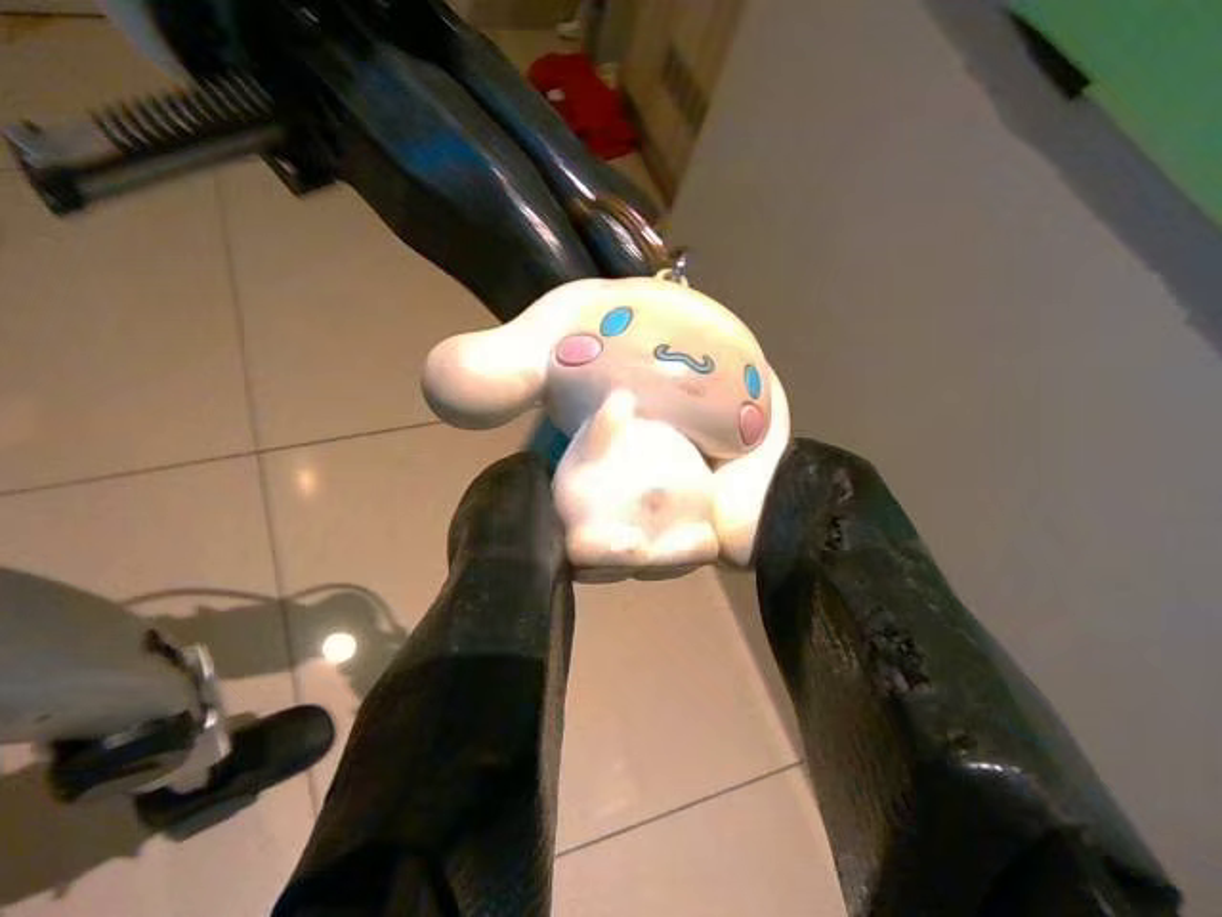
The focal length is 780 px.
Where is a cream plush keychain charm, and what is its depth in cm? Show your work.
Pixel: (663, 390)
Edges: (535, 304), (752, 555)
Apparent size = sqrt((752 - 535)^2 + (555 - 304)^2) = 332 px
Physical size: about 4.2 cm
Distance from the camera = focal length * physical size / apparent size = 780 * 4.2 / 332 = 9.9 cm
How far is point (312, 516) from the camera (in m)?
0.915
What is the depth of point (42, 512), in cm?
85.7
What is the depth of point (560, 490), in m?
0.088
